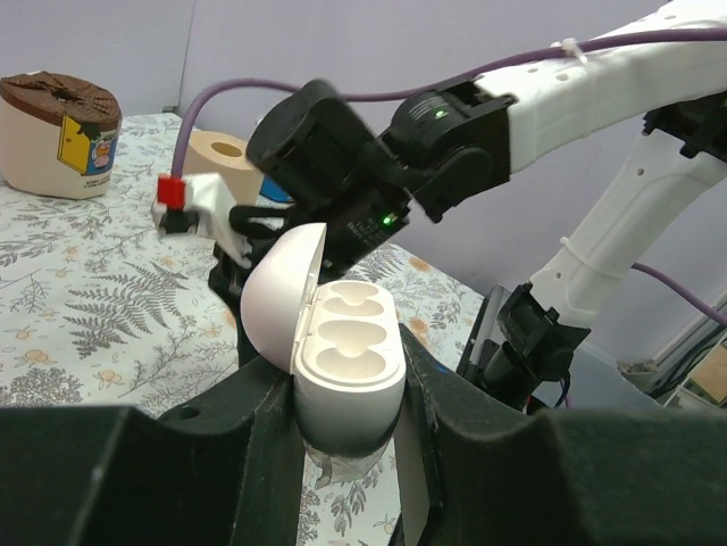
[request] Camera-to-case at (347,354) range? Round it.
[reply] Roughly 10cm
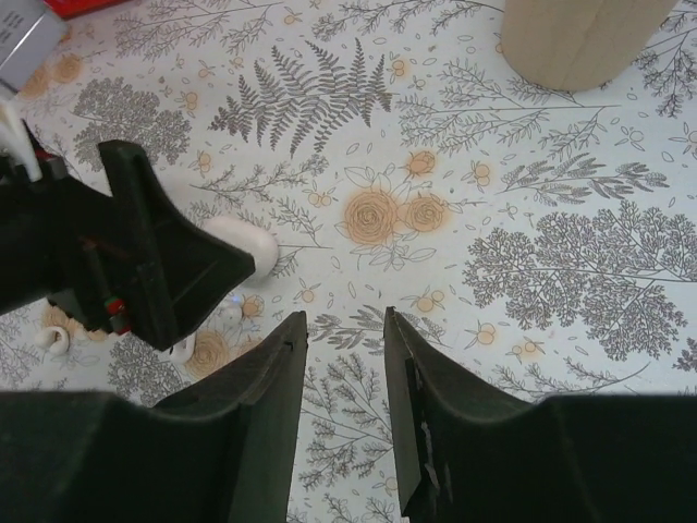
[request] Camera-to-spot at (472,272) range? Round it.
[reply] Roughly 31cm
